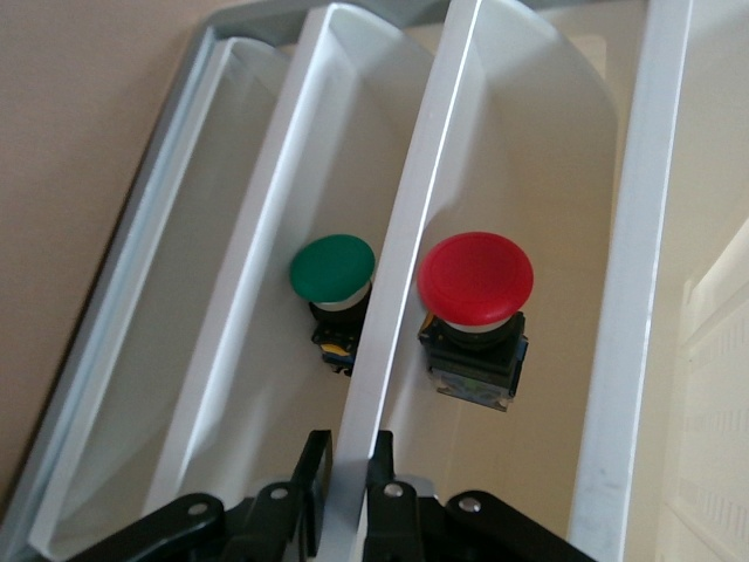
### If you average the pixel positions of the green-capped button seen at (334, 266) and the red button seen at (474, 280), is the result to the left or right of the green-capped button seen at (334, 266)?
right

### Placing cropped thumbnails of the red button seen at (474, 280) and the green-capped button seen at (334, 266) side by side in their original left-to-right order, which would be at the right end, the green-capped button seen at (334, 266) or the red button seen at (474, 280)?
the red button

